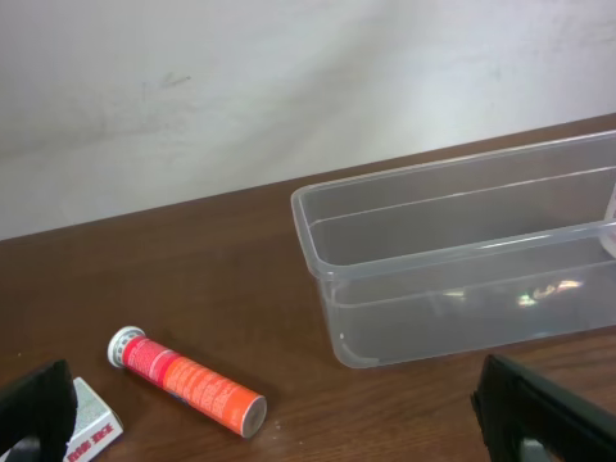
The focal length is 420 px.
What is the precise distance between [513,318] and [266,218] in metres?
0.315

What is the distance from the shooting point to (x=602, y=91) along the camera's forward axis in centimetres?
67.0

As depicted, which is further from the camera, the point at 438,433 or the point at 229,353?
the point at 229,353

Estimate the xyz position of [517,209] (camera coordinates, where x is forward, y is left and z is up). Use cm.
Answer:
(37.3, -18.1, 1.8)

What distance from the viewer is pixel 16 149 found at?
0.536 meters

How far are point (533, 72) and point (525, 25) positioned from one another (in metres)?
0.070

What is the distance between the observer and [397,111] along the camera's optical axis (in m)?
0.619

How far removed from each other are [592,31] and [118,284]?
0.729m

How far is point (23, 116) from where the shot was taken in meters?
0.520

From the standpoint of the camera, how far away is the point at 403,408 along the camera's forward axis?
0.898 feet

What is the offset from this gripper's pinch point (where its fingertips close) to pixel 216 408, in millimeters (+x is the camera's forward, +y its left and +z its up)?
(173, 53, -82)

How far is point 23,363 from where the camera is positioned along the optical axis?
1.149ft

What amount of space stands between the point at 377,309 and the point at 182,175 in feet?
1.378

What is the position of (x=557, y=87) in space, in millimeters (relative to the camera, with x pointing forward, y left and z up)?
(654, -378, 217)

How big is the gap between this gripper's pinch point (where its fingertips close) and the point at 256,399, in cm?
18.6

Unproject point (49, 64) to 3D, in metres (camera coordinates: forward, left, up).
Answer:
(0.500, 0.326, 0.209)

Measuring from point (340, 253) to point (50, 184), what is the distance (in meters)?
0.448

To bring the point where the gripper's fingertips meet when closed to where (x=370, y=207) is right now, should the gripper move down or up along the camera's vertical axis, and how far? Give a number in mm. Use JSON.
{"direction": "up", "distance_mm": 53}

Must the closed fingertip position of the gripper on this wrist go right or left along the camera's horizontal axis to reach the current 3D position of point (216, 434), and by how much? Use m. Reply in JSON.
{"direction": "left", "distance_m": 0.054}

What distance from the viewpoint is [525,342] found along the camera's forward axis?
31.0 cm

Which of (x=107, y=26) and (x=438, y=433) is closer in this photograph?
(x=438, y=433)

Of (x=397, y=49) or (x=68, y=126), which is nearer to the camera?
(x=68, y=126)

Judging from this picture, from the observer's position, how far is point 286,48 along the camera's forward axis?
0.550 m

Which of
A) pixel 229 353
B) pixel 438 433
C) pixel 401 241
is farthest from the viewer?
pixel 401 241

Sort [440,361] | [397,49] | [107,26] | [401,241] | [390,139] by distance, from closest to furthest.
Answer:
[440,361]
[401,241]
[107,26]
[397,49]
[390,139]

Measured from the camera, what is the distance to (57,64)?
0.502m

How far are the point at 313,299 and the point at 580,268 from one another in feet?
0.665
